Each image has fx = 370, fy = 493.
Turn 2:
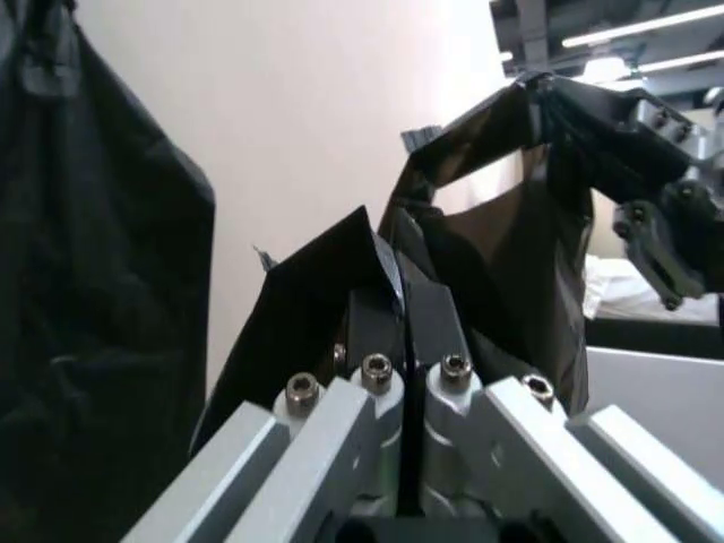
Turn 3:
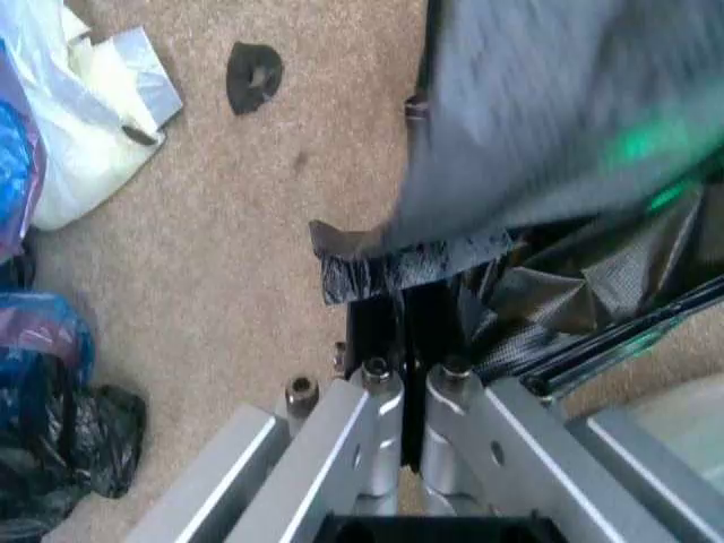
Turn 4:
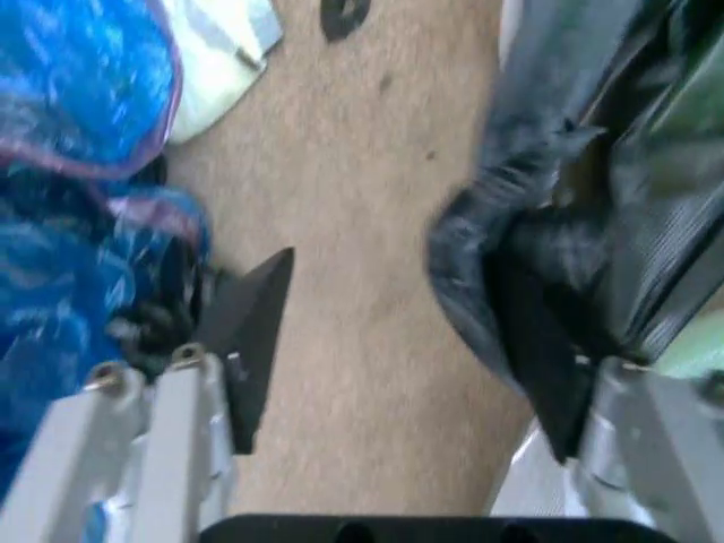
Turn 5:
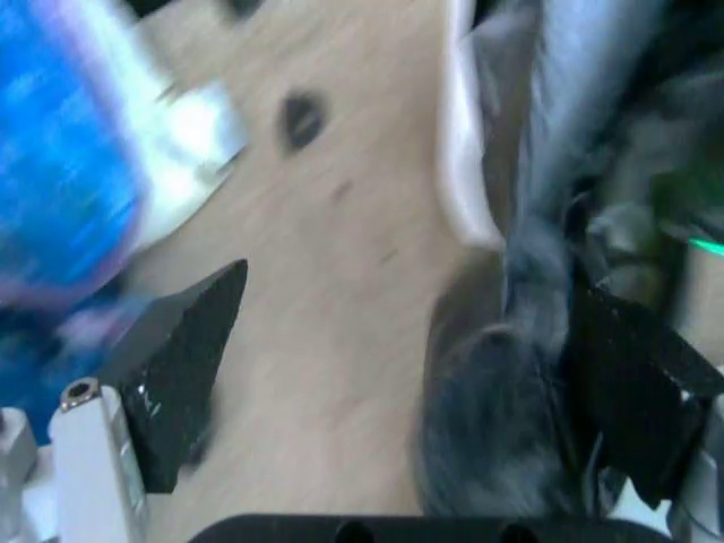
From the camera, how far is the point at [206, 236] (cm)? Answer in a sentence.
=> From the viewpoint of this photo, the point at [206, 236] is 44.8 centimeters away.
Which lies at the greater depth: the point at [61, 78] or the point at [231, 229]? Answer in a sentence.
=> Ranking the point at [61, 78] and the point at [231, 229] by depth, the farther comes out as the point at [231, 229].
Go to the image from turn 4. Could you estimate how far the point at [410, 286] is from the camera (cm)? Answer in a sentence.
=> Along the camera's viewing axis, the point at [410, 286] is 38.4 centimeters out.
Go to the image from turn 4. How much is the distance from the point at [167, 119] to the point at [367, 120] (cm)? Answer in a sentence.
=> Measured point to point, the point at [167, 119] and the point at [367, 120] are 20.3 centimeters apart.
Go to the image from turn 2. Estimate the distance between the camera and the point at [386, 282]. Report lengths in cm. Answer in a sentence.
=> The picture puts the point at [386, 282] at a depth of 12.2 centimeters.
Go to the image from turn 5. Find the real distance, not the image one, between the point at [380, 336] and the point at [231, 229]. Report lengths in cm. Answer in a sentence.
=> The real-world distance between the point at [380, 336] and the point at [231, 229] is approximately 20.6 centimeters.
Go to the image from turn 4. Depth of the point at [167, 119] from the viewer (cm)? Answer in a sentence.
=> From where the picture was taken, the point at [167, 119] is about 35.9 centimeters away.
